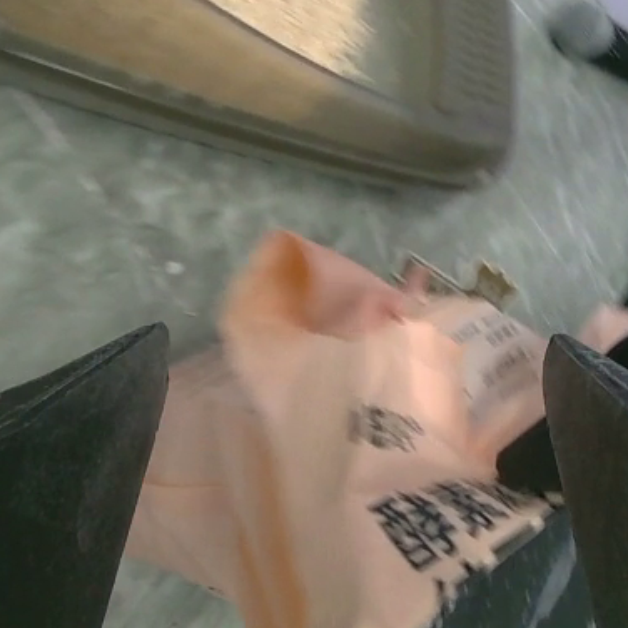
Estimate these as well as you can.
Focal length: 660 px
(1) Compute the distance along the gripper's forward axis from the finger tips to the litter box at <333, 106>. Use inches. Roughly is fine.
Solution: around 7 inches
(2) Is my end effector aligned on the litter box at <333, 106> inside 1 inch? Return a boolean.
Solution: false
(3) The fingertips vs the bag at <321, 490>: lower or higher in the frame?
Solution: higher
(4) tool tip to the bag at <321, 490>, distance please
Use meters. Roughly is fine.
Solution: around 0.05 meters
